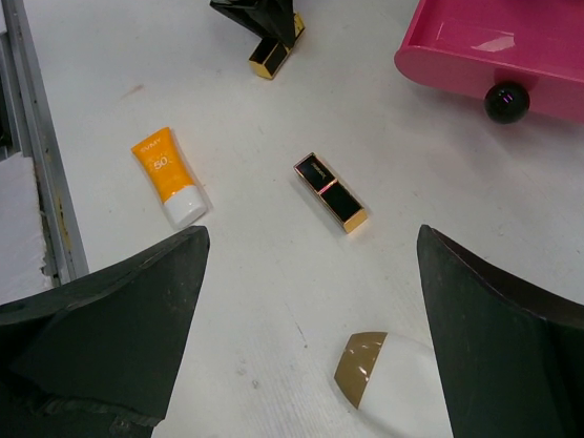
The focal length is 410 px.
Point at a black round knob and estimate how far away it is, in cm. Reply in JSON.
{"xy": [507, 99], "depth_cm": 28.2}
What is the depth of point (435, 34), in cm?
33.3
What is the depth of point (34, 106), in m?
0.51
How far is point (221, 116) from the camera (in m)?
0.44
